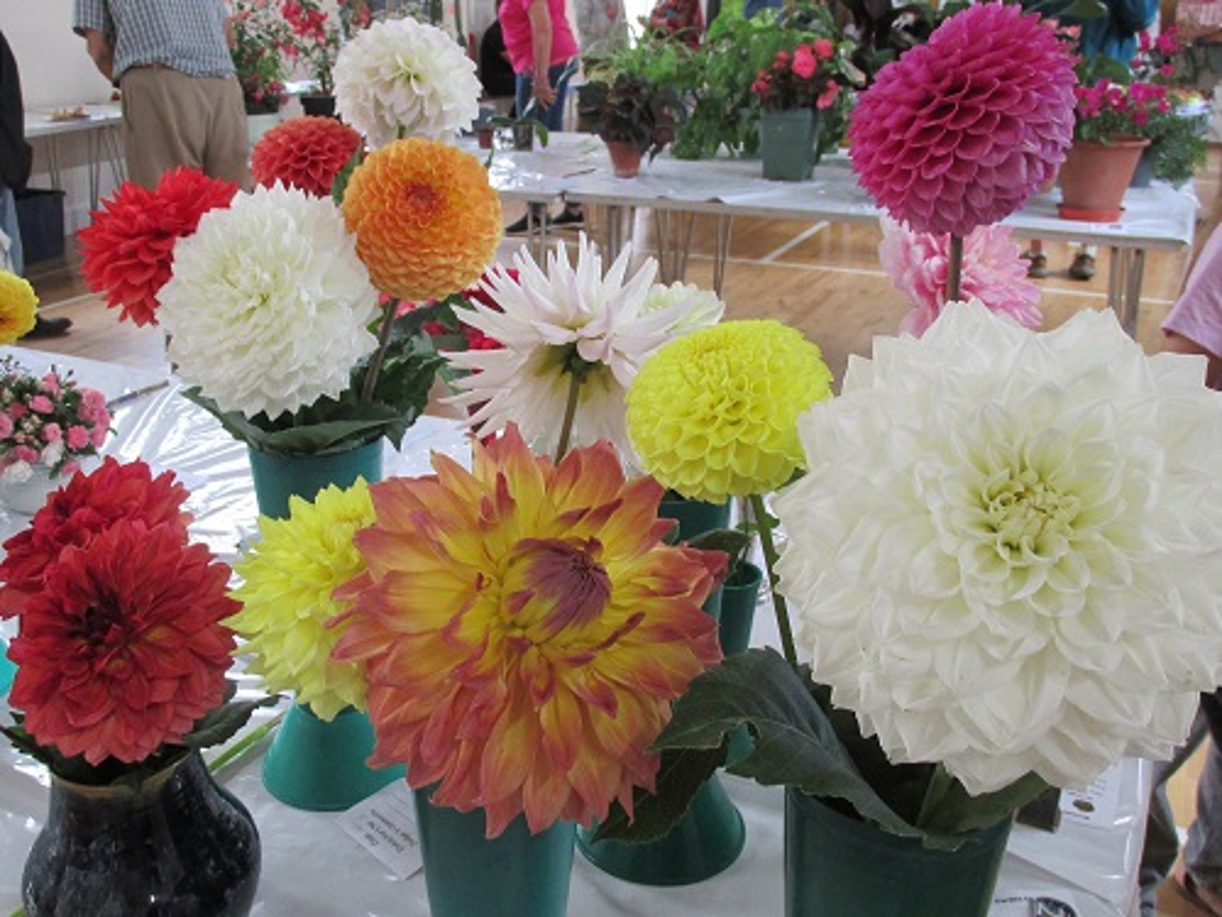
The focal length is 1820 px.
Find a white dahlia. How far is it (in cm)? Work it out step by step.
Location: (568, 343)
Edges: (458, 404), (717, 299)
Size in pixels = sqrt((717 - 458)**2 + (404 - 299)**2) = 279 px
True size ~ 20.0 cm
Distance = focal length * true size / size in pixels = 1820 * 20.0 / 279 = 130.5 cm
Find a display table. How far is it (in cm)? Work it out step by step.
Location: (815, 204)
Edges: (492, 174), (1191, 243)
Size in pixels = sqrt((1191 - 492)**2 + (243 - 174)**2) = 702 px
True size ~ 155.9 cm
Distance = focal length * true size / size in pixels = 1820 * 155.9 / 702 = 404.2 cm
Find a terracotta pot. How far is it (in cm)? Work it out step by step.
Location: (1098, 177)
Edges: (1069, 218), (1127, 138)
Size in pixels = sqrt((1127 - 1069)**2 + (218 - 138)**2) = 99 px
True size ~ 19.8 cm
Distance = focal length * true size / size in pixels = 1820 * 19.8 / 99 = 364.0 cm
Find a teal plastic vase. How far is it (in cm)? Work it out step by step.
Location: (323, 761)
Edges: (265, 759), (404, 769)
Size in pixels = sqrt((404 - 265)**2 + (769 - 759)**2) = 139 px
True size ~ 11.0 cm
Distance = focal length * true size / size in pixels = 1820 * 11.0 / 139 = 144.0 cm
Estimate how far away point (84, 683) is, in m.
1.10
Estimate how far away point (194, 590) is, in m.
1.13
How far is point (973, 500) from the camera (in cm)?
97.8
